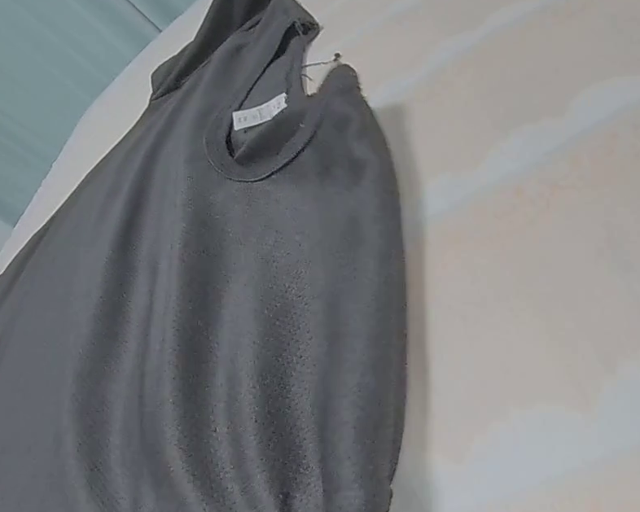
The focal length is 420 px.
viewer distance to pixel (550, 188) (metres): 0.097
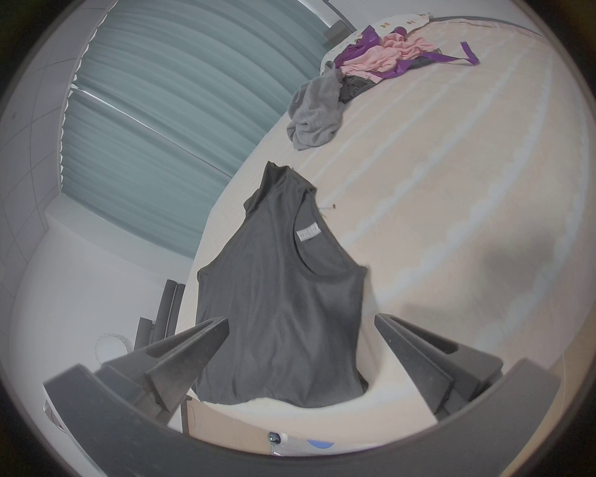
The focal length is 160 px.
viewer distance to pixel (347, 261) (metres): 0.165
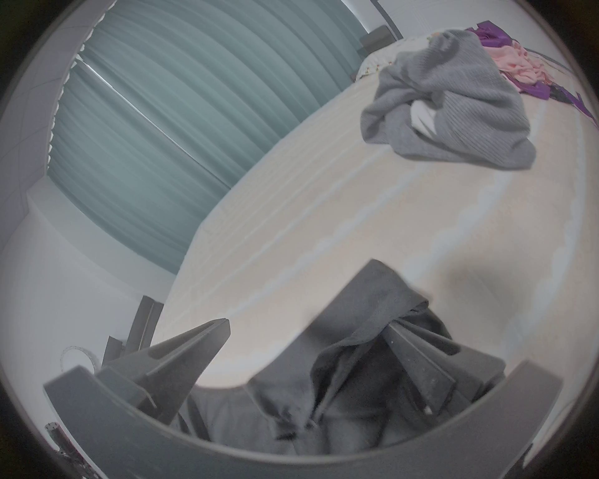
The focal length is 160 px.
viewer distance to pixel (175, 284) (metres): 0.682
